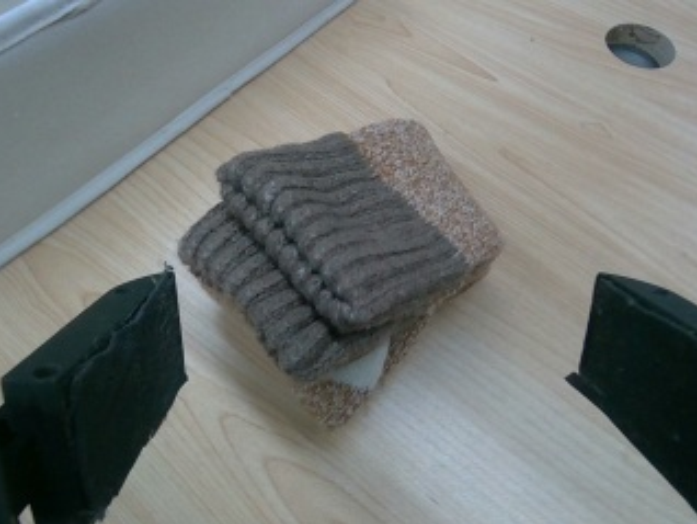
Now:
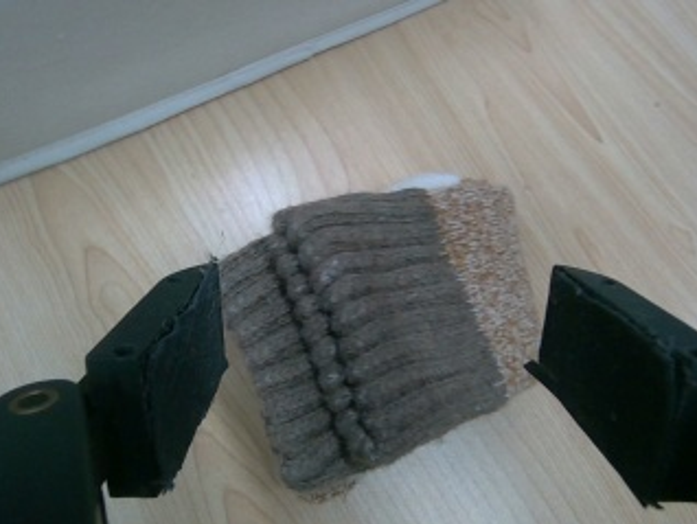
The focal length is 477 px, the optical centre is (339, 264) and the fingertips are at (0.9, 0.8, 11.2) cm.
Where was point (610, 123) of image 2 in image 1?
[498, 65]
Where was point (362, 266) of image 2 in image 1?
[299, 185]
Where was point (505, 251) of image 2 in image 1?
[428, 161]
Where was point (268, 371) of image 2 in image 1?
[248, 287]
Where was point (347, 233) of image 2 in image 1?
[279, 165]
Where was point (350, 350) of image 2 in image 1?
[306, 243]
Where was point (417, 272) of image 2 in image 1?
[354, 189]
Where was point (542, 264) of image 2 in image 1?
[482, 186]
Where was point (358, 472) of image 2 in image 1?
[352, 349]
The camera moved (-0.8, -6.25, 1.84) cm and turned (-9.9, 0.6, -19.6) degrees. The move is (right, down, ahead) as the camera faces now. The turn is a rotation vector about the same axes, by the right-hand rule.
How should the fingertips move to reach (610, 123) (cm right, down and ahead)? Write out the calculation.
Same point in image 1: (498, 65)
Lens distortion: small
With the camera's turn undone = (498, 65) rotated by (9.9, -0.6, 19.6) degrees = (582, 35)
Parallax in y = 35 − 123 = -88 px
Pixels from centre = 35 − 264 = -229 px
Depth = (focal length × move down − pixels from centre × move ahead) / parallax = (477 × (-6.25) − (-229) × 1.84) / (-88) = (-2981.25 − (-421.36)) / (-88) = -2559.89 / (-88) = 29.1 cm
Right of the camera ≈ 16.7 cm
Down from the camera ≈ -8.6 cm
Offset = (right, down, depth) − fingertips = (16.7, -8.6, 29.1) − (0.9, 0.8, 11.2) = (15.8, -9.4, 17.9) cm
Between the fingers? no
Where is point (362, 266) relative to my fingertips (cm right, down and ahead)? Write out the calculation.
Same point in image 1: (299, 185)
Lens distortion: small
With the camera's turn undone = (299, 185) rotated by (9.9, -0.6, 19.6) degrees = (337, 88)
Parallax in y = 88 − 266 = -178 px
Pixels from centre = 88 − 264 = -176 px
Depth = (focal length × move down − pixels from centre × move ahead) / parallax = (477 × (-6.25) − (-176) × 1.84) / (-178) = (-2981.25 − (-323.84)) / (-178) = -2657.41 / (-178) = 14.9 cm
Right of the camera = (x − centre x) × depth / focal length = (362 − 339) × 14.9 / 477 = 0.7 cm
Down from the camera = (y − centre y) × depth / focal length = (266 − 264) × 14.9 / 477 = 0.1 cm
Offset = (right, down, depth) − fingertips = (0.7, 0.1, 14.9) − (0.9, 0.8, 11.2) = (-0.2, -0.7, 3.7) cm
Between the fingers? no
